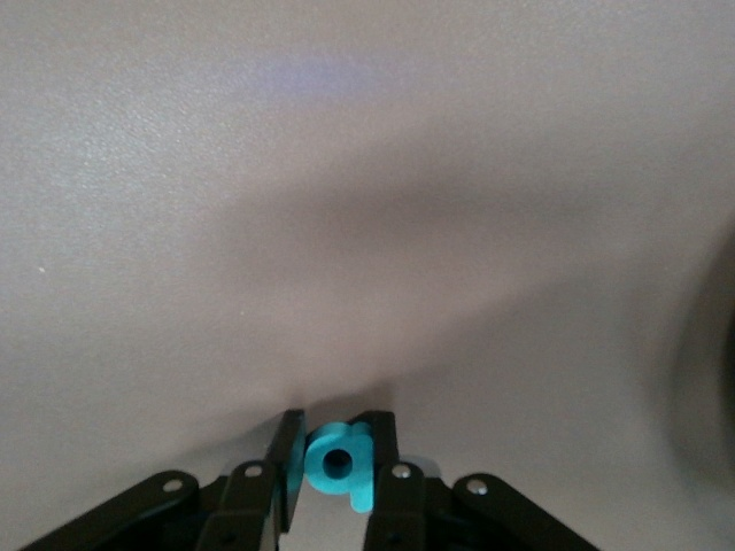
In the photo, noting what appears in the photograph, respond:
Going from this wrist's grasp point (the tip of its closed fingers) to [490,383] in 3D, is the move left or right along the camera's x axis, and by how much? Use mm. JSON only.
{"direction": "right", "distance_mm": 54}

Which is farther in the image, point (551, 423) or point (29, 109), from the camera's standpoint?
point (551, 423)

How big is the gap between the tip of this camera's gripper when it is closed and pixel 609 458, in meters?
0.103

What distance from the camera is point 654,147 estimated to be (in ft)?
0.473

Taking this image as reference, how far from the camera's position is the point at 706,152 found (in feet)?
0.479

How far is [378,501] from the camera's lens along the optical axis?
0.105 metres

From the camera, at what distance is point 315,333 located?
14.9 centimetres

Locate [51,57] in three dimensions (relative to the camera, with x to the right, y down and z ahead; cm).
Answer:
(-9.1, -6.2, 12.5)

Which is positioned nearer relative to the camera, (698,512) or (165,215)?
(165,215)

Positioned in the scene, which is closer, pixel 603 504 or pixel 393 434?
pixel 393 434

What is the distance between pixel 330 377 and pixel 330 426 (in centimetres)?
1.6

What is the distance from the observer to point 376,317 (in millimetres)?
149

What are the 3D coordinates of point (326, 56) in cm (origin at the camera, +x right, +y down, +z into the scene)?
(-1.3, -6.5, 13.1)

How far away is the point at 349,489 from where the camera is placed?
14.2 centimetres

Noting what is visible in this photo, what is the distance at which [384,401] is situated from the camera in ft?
0.513

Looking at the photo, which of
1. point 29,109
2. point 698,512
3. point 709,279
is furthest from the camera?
point 698,512

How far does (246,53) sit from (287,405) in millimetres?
113

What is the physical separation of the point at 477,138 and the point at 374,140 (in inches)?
1.27

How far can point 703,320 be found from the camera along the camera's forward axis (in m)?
0.159

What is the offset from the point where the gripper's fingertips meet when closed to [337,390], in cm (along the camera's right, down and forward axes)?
(-0.1, -2.0, -1.0)

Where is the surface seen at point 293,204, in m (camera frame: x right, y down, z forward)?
(-0.024, -0.023, 0.139)

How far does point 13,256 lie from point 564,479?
8.11 inches

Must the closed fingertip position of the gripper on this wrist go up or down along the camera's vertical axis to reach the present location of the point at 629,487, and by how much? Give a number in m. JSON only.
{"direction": "down", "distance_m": 0.023}

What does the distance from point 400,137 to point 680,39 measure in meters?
0.093

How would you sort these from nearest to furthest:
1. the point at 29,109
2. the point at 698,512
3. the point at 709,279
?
the point at 29,109, the point at 709,279, the point at 698,512

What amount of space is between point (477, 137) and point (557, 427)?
10.9 centimetres

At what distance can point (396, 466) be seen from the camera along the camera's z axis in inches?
4.69
